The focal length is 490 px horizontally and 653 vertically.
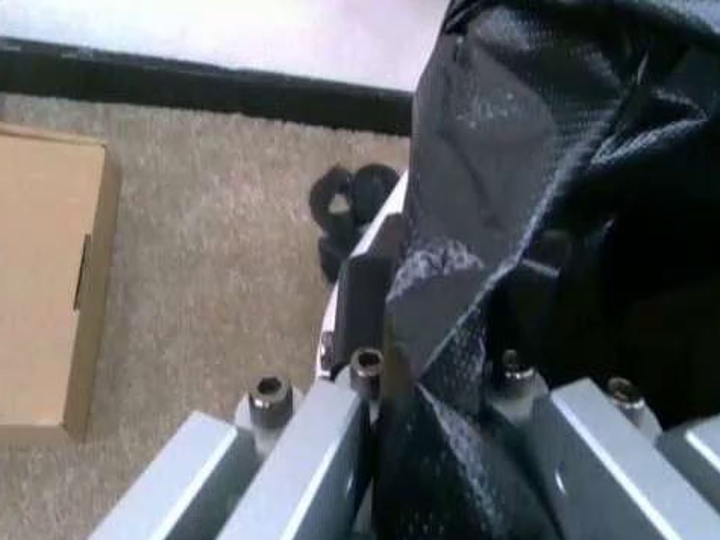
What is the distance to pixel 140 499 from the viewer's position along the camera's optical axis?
2.76 inches

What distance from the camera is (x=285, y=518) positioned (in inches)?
2.62

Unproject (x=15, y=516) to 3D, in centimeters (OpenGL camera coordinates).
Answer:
(-25.3, -13.6, -36.7)

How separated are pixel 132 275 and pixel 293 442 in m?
0.427

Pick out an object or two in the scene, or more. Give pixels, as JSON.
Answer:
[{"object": "bag", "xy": [614, 122]}]

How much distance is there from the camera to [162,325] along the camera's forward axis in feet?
1.471

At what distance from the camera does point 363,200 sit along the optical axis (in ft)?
1.789

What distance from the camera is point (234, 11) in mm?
451

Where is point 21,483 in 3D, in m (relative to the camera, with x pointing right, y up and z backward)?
(-0.254, -0.120, -0.374)

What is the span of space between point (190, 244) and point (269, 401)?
419 millimetres

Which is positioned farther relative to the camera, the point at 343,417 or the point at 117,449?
the point at 117,449

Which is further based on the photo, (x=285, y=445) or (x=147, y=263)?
(x=147, y=263)

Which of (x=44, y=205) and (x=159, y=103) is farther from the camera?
(x=159, y=103)

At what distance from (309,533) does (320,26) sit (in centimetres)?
45.3

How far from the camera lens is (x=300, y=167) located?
1.789 ft

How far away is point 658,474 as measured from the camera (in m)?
0.069

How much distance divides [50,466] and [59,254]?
0.123m

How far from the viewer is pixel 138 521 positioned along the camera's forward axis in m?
0.067
